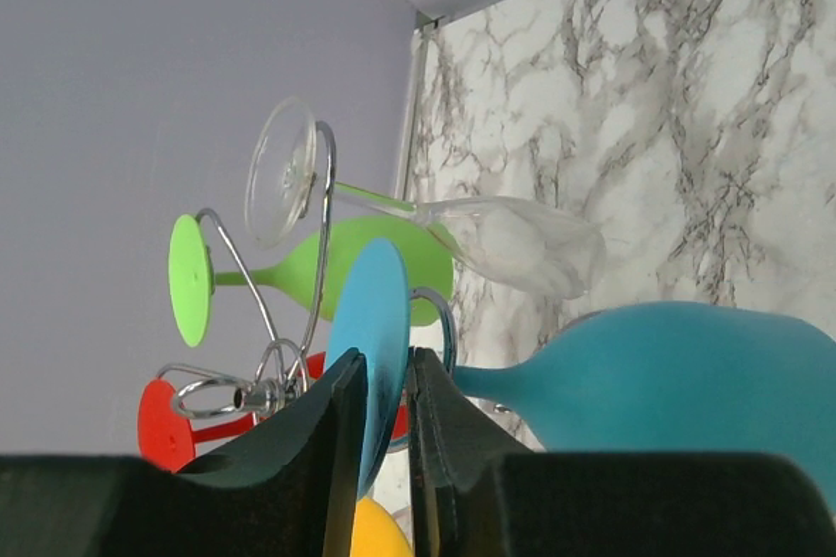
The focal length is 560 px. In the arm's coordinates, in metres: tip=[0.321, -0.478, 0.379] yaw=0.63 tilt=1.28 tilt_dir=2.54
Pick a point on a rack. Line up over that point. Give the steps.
Rack: at (260, 394)
Where the gripper would land: (386, 359)
Error right in the image ≈ -0.120 m
Error up in the image ≈ -0.002 m
Image right, in the arm's axes = (cos(yaw), sin(yaw)) = (cos(0.63), sin(0.63)) = (0.808, 0.589)
Image up, in the arm's axes = (-sin(yaw), cos(yaw)) = (-0.589, 0.808)
Move = error right * image right + error up * image up = -0.120 * (0.808, 0.589) + (-0.002) * (-0.589, 0.808) = (-0.096, -0.072) m
Target = tip + move = (0.321, -0.478) + (-0.096, -0.072) = (0.225, -0.550) m
Distance to move = sqrt((-0.096)^2 + (-0.072)^2) = 0.120 m
Already lined up (within 0.02 m)? 0.120 >= 0.02, so no
